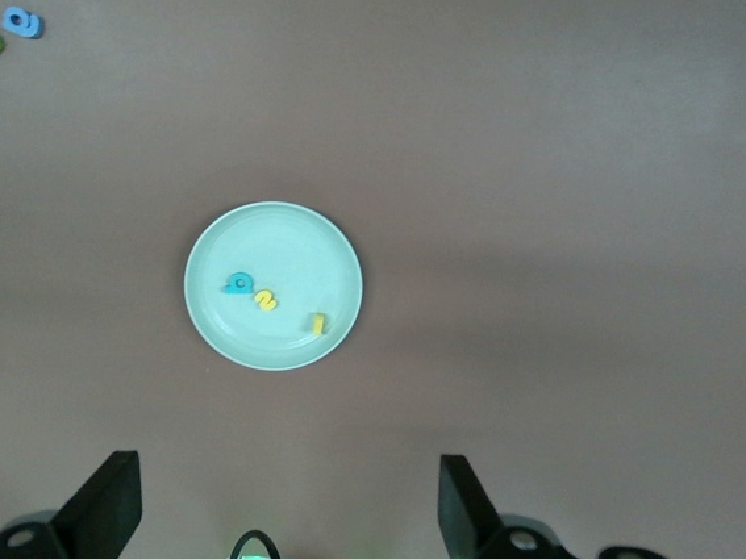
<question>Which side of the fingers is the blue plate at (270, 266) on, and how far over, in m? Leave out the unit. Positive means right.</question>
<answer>-0.051</answer>
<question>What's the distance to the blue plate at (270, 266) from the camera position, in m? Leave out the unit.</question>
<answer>0.583</answer>
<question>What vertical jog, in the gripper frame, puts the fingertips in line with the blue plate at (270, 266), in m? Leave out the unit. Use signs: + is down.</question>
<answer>-0.027</answer>
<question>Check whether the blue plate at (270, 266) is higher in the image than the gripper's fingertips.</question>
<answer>yes</answer>
